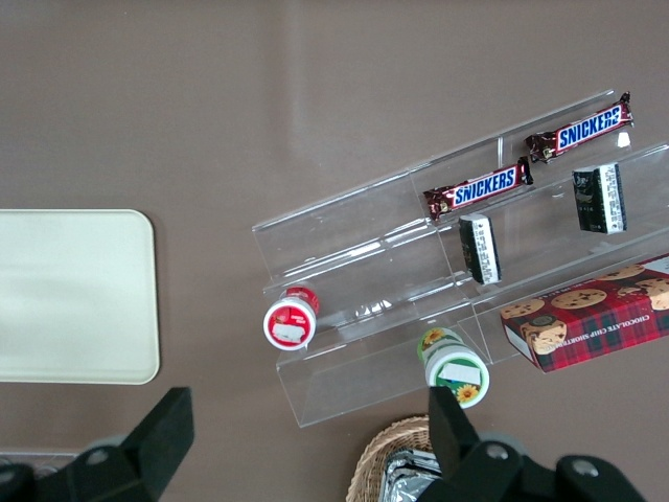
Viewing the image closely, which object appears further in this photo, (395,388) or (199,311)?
(199,311)

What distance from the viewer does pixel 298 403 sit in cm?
50.8

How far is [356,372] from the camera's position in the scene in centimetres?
54.4

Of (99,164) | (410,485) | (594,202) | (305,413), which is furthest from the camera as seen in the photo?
(99,164)

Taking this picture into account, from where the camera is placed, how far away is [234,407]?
61.8 cm

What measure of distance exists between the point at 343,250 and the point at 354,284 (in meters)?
0.052

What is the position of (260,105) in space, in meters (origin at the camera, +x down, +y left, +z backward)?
(-0.194, 0.109, -0.565)

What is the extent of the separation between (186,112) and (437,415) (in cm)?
55.7

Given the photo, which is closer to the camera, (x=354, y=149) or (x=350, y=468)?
(x=354, y=149)

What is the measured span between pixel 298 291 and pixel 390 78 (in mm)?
309

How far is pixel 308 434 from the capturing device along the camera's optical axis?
62.0 cm

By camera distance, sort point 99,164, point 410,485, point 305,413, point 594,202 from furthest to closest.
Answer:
point 99,164
point 410,485
point 305,413
point 594,202

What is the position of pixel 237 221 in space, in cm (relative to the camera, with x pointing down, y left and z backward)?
(-3.8, 14.5, -58.4)

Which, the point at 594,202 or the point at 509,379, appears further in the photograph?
the point at 509,379

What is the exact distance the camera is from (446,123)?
0.558m

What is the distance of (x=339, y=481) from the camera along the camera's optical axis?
0.628 metres

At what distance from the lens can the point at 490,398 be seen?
599 millimetres

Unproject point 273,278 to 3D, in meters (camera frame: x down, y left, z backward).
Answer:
(0.044, 0.096, -0.589)

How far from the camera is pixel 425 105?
556 millimetres

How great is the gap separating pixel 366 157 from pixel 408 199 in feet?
0.266

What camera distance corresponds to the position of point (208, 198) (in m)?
0.582

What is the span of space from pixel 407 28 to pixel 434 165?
181 mm

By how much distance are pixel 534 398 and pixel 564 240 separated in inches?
9.08
